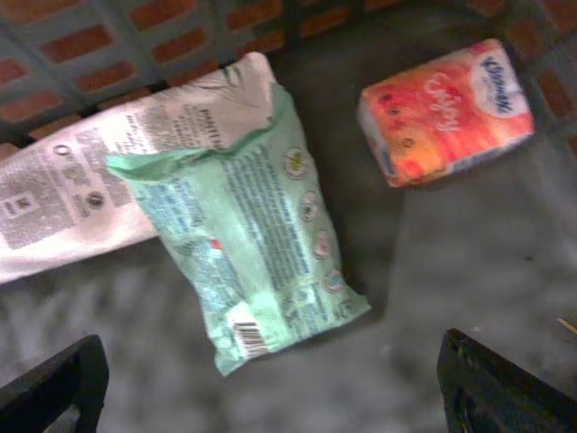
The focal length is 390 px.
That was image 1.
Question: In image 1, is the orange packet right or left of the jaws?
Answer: right

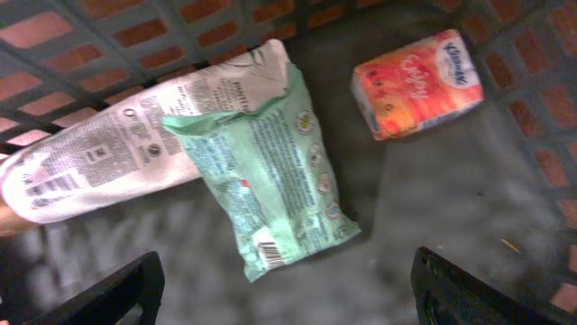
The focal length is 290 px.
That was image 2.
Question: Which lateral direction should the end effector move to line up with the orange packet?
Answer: right

